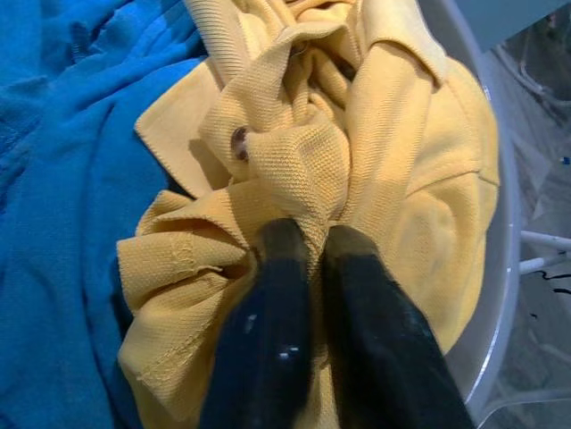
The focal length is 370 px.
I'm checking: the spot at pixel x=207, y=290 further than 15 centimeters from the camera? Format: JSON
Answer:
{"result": false}
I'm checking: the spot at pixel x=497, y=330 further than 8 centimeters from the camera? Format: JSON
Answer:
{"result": true}
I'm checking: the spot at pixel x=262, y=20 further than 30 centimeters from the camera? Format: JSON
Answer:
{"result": false}
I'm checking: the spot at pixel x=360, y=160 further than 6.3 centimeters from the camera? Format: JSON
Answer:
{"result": true}
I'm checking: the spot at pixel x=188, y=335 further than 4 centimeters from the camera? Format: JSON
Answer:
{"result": true}
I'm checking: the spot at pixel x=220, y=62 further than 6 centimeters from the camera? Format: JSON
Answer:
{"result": true}
